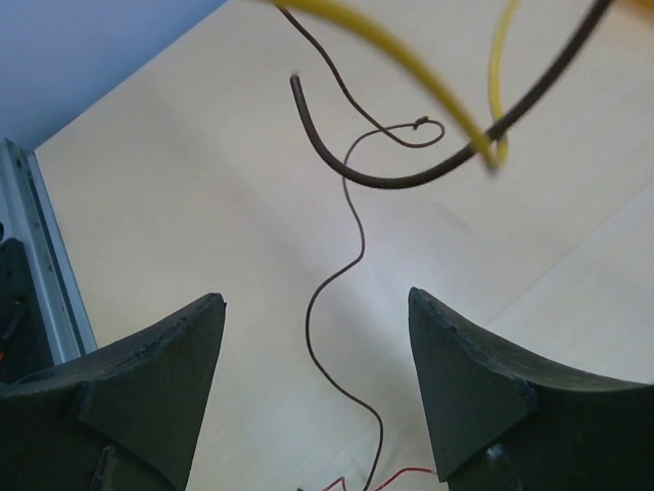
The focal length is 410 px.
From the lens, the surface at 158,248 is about 36.3 cm away.
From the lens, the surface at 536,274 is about 25.3 cm away.
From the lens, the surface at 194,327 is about 11.7 cm away.
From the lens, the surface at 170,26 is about 54.5 cm away.
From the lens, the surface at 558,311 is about 24.0 cm away.
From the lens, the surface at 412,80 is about 36.0 cm away.
